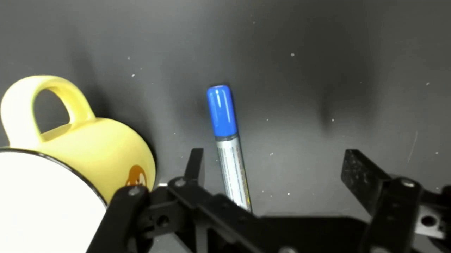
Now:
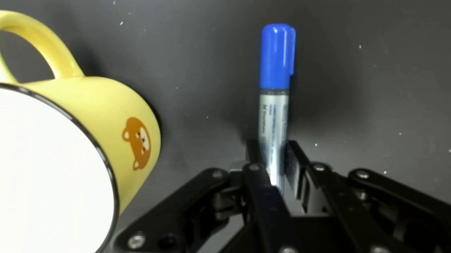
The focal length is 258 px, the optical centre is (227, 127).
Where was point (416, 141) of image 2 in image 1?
hidden
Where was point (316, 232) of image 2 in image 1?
on the gripper
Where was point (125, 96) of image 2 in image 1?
[129, 140]
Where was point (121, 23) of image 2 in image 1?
[132, 75]
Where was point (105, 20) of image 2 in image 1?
[118, 72]
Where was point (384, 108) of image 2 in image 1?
hidden
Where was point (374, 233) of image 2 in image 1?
on the gripper
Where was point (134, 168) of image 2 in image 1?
hidden
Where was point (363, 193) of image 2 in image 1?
on the gripper
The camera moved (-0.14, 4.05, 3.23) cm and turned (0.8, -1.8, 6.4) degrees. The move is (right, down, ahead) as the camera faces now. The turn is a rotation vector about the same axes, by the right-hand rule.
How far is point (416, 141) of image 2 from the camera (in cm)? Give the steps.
Match in image 1: hidden, so can't triangulate
Depth ≈ 18.5 cm
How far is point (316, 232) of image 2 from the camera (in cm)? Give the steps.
Match in image 1: it moves with the camera, so can't triangulate
Depth ≈ 8.7 cm
